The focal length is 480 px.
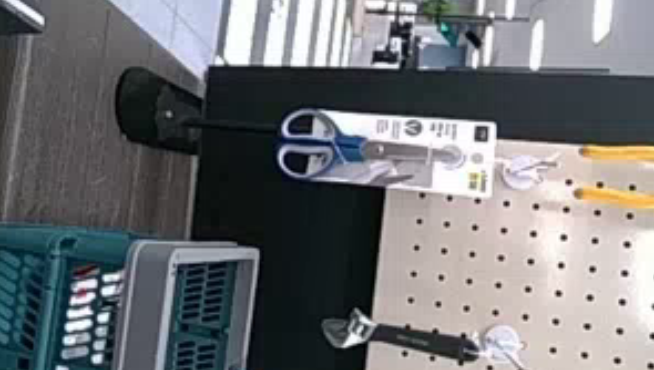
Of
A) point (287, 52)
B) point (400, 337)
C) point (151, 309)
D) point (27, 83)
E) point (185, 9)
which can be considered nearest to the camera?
point (151, 309)

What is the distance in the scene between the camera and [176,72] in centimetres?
59.4

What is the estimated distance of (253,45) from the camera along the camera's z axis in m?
2.785

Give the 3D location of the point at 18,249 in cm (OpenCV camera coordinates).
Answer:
(-20.7, 4.3, 29.9)

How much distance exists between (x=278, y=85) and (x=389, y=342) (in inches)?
14.26

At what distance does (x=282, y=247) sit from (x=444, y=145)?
0.852 feet

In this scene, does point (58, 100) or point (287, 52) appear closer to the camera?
point (58, 100)

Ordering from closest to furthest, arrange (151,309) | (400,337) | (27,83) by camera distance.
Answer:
(151,309) → (27,83) → (400,337)

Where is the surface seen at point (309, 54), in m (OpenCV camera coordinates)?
(-0.159, -1.089, 4.058)

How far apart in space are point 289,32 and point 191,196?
297.8 cm

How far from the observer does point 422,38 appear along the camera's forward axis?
5047mm

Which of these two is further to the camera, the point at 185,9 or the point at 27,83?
the point at 185,9

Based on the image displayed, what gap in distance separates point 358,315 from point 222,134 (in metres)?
0.331

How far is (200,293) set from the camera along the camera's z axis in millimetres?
471

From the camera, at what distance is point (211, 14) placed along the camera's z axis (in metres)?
2.232

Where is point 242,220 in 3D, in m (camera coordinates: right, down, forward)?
(-0.116, 0.049, 0.646)

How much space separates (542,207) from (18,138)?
1.594ft

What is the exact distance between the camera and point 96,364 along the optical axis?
0.947ft

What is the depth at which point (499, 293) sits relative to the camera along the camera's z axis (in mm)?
511

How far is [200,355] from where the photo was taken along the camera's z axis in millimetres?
466

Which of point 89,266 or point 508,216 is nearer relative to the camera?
point 89,266

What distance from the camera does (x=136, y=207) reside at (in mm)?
519

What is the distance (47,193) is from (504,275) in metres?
0.443
